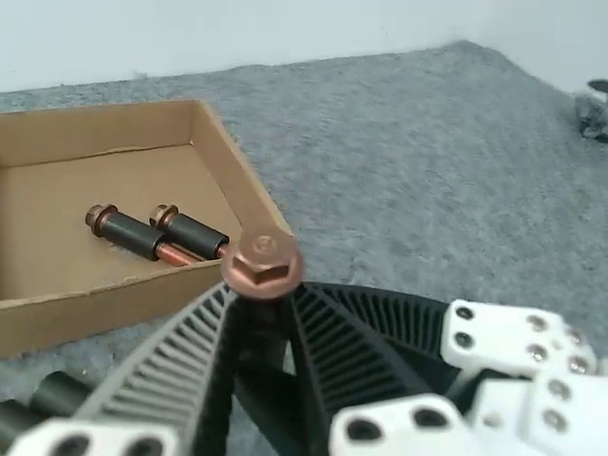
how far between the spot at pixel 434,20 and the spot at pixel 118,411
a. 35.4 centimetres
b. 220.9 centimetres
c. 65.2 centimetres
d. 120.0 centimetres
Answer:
c
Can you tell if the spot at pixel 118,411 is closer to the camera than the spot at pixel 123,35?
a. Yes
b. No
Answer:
a
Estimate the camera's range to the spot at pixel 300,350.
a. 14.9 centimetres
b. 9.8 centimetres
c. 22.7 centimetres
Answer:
b
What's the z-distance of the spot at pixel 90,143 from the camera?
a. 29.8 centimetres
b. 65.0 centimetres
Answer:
a
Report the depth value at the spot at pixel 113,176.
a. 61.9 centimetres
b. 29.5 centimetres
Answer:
b
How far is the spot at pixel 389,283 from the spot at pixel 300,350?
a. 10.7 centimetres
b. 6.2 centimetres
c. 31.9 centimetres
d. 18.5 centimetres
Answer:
d
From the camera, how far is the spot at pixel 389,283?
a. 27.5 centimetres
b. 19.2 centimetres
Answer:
a
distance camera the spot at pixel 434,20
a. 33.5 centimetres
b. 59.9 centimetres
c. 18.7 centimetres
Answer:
b
